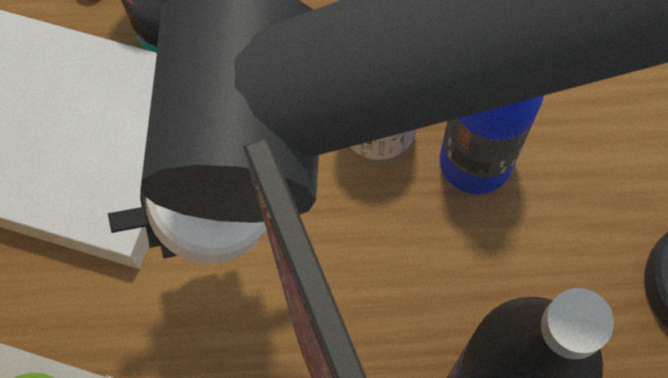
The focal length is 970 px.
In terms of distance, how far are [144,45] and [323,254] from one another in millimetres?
239

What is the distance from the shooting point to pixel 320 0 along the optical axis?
84.6 cm

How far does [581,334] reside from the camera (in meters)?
0.443

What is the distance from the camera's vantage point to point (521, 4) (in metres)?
0.337

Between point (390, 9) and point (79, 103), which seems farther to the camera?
point (79, 103)

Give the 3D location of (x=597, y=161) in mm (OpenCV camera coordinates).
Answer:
(214, -22, 792)

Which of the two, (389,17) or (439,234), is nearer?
(389,17)

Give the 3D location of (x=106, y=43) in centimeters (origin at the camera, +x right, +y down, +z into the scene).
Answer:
(-18.5, -11.8, 79.3)

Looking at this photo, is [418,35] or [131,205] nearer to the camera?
[418,35]

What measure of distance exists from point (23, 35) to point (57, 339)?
24.9 cm

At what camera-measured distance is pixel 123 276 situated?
76.7 cm

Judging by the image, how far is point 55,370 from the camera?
2.437 feet

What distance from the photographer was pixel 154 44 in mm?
814

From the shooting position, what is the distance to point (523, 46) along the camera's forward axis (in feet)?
1.120

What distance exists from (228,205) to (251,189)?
1.09 inches

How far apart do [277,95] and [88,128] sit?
0.409 m

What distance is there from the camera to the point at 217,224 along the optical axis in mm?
571
